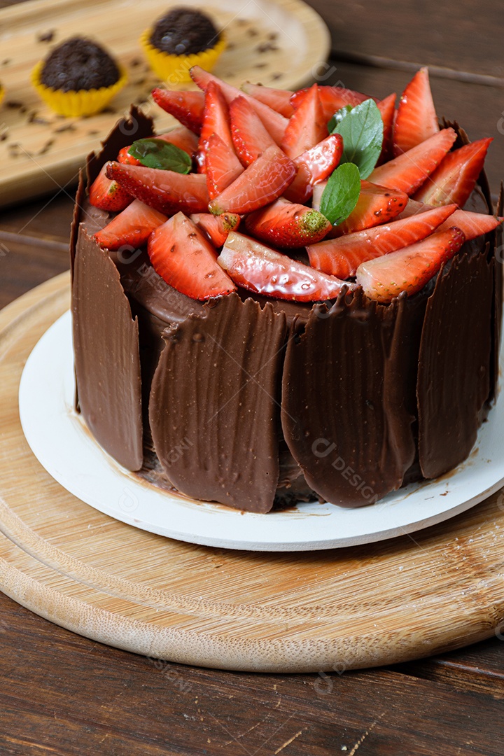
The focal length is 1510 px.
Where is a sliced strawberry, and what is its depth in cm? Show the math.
Location: (374, 243)
Endpoints: (311, 264), (456, 208)
Span in pixels = √((456 − 311)² + (264 − 208)²) = 155 px
Actual span ≈ 4.1 cm
Distance = focal length × actual span ÷ span in pixels = 1510 × 4.1 ÷ 155 = 39.9 cm
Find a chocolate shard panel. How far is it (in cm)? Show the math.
Location: (106, 355)
Endpoints: (81, 226), (124, 466)
Span in pixels = √((124 − 81)² + (466 − 226)²) = 244 px
Actual span ≈ 6.7 cm
Distance = focal length × actual span ÷ span in pixels = 1510 × 6.7 ÷ 244 = 41.5 cm
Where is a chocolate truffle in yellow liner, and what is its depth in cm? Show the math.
Location: (78, 78)
Endpoints: (31, 81), (125, 75)
Span in pixels = √((125 − 31)² + (81 − 75)²) = 94 px
Actual span ≈ 3.7 cm
Distance = focal length × actual span ÷ span in pixels = 1510 × 3.7 ÷ 94 = 59.4 cm
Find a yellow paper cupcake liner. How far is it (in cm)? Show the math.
Location: (77, 97)
Endpoints: (38, 94), (114, 96)
Span in pixels = √((114 − 38)² + (96 − 94)²) = 76 px
Actual span ≈ 3.0 cm
Distance = focal length × actual span ÷ span in pixels = 1510 × 3.0 ÷ 76 = 59.6 cm
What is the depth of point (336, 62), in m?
0.662
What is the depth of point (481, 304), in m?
0.404
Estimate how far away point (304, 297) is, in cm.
38.5
